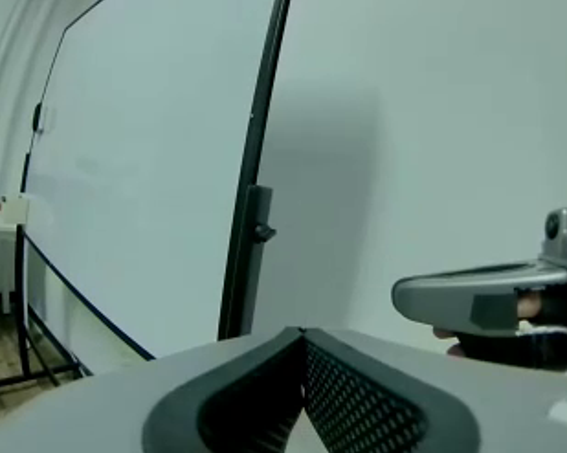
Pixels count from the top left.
Input: Is pixel (x=415, y=33) at a shallower depth than pixel (x=158, y=349)?
A. No
B. Yes
Output: A
Input: Length of the straight line joining pixel (x=68, y=131) and the whiteboard at (x=166, y=134)?
A. 515 millimetres
B. 154 millimetres
C. 281 millimetres
D. 84 millimetres
Output: A
Input: Along the viewing direction, how far away is the whiteboard at (x=166, y=134)?
A. 766 millimetres
B. 425 millimetres
Output: B
Input: what's the real distance pixel (x=111, y=353) to pixel (x=408, y=140)
A. 2614 millimetres
B. 1450 millimetres
Output: B
Input: Estimate the camera's range to pixel (x=498, y=303).
A. 242 millimetres
B. 449 millimetres
C. 70 millimetres
D. 131 millimetres
Output: D
Input: What's the straight distance from pixel (x=498, y=303) over to pixel (x=415, y=33)?
A. 348 millimetres
B. 1667 millimetres
C. 761 millimetres
Output: C
Input: Out of pixel (x=408, y=140) and pixel (x=208, y=272), which one is the farther away?
A. pixel (x=408, y=140)
B. pixel (x=208, y=272)
Output: A
